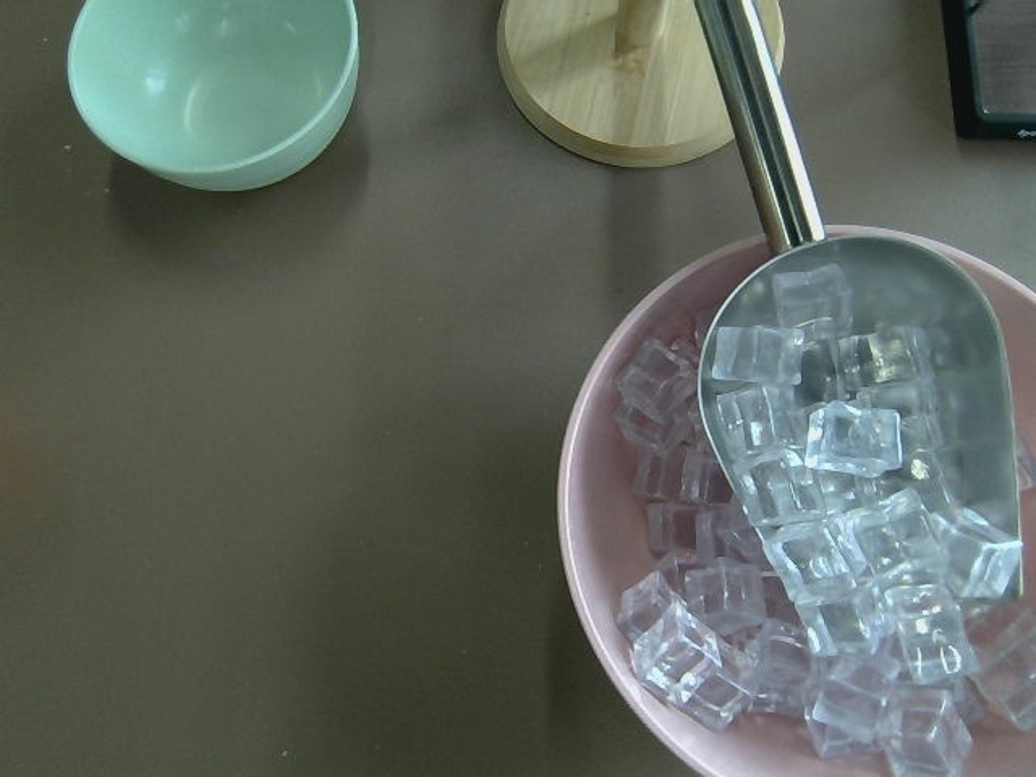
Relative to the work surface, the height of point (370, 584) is 0.0 inches.
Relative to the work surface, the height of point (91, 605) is 0.0 inches.
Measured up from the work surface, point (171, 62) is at 0.9 inches.
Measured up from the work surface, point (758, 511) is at 3.4 inches.
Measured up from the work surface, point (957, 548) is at 3.5 inches.
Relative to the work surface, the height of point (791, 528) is 3.4 inches.
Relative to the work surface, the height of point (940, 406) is 3.5 inches.
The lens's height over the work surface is 13.6 inches.
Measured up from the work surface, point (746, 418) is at 3.5 inches.
